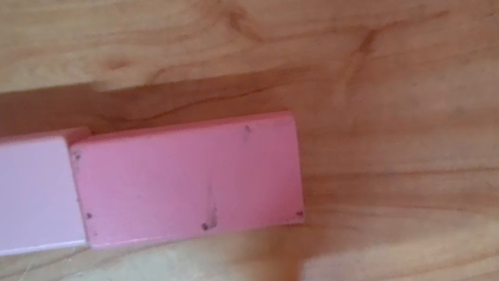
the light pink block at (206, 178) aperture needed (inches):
1.1
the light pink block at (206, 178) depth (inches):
3.9
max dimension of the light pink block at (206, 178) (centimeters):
6.0
